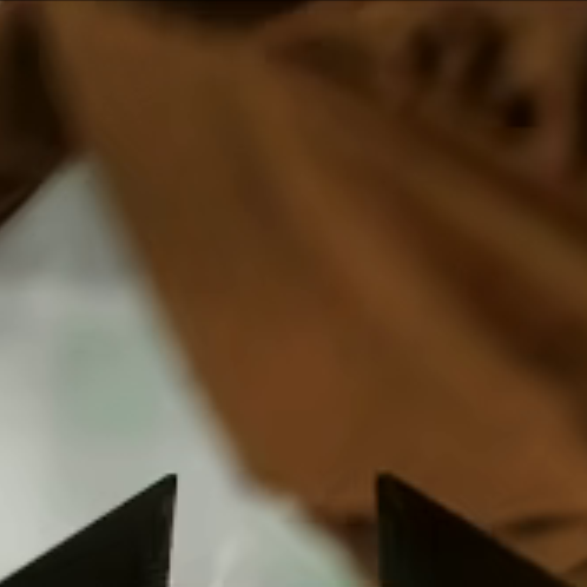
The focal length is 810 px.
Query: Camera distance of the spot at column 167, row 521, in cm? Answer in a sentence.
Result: From where the picture was taken, the spot at column 167, row 521 is about 17.4 cm away.
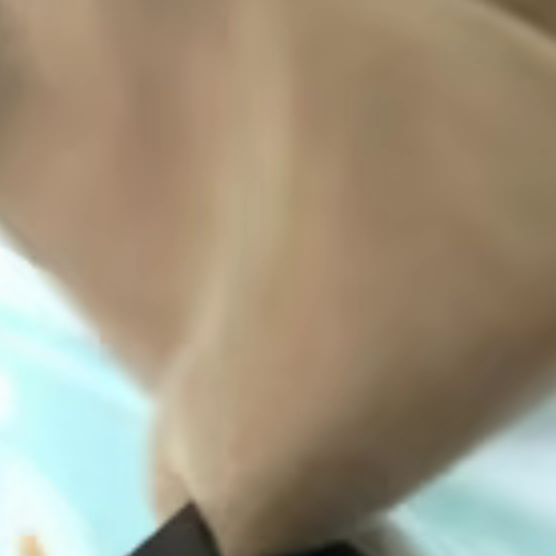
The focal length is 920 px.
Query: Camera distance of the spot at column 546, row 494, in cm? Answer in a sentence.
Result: From where the picture was taken, the spot at column 546, row 494 is about 24.1 cm away.
